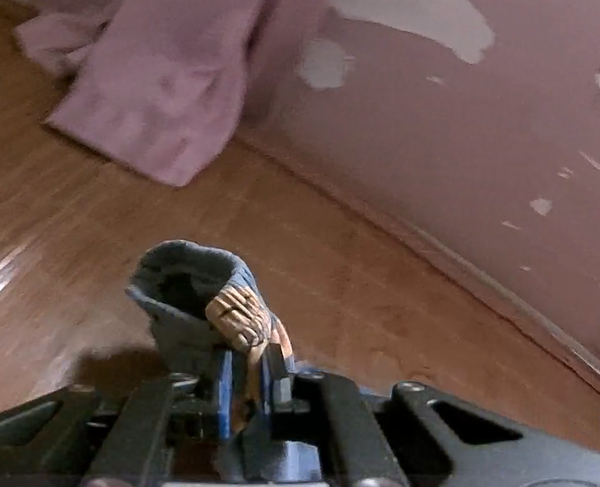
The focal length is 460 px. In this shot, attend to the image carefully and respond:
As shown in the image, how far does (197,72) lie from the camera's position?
0.38 meters

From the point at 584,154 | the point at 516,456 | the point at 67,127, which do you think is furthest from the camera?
the point at 584,154

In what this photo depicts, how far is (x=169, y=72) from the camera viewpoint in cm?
36.9

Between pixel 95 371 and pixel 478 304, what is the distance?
1.473 feet

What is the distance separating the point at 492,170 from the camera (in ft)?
1.79

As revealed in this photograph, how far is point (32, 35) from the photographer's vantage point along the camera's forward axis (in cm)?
36.3

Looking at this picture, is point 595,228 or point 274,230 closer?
point 274,230

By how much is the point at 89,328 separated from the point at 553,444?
0.22 metres

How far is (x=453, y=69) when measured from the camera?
1.620ft

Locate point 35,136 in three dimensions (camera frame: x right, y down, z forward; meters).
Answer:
(-0.194, -0.080, 0.292)

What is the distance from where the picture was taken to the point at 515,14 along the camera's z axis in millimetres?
448

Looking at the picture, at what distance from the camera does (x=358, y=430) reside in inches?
3.10

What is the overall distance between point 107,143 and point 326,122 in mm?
292

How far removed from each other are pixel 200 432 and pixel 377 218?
0.44 metres

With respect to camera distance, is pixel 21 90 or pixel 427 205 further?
pixel 427 205

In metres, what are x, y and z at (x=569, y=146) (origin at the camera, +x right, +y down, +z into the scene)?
(0.353, -0.122, 0.513)

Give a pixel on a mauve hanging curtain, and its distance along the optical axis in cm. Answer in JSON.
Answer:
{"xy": [178, 37], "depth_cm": 38.2}

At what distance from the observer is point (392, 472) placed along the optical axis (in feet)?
0.21
